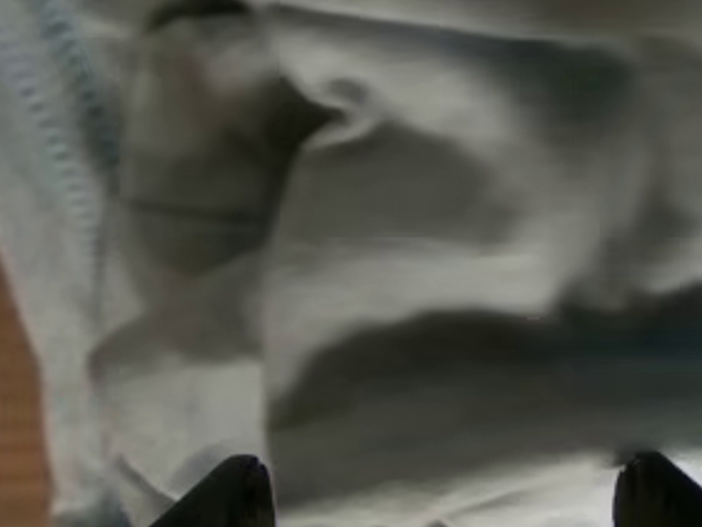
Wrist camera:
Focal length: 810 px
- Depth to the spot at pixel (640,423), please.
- It's 10.4 centimeters away.
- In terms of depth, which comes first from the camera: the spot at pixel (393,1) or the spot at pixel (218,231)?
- Going with the spot at pixel (393,1).
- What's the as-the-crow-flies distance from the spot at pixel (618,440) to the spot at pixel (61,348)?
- Roughly 9.0 centimeters in a straight line.
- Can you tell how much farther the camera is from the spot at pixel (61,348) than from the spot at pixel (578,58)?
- Around 5.5 centimeters, I think.
